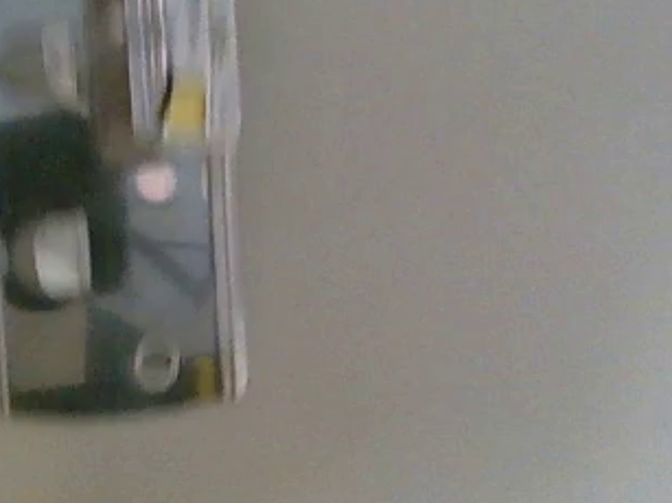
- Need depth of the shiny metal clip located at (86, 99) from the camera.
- About 10.8 cm from the camera.
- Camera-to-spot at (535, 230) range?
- About 13.2 cm.
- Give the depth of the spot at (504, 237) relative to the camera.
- The spot at (504, 237) sits about 13.1 cm away.
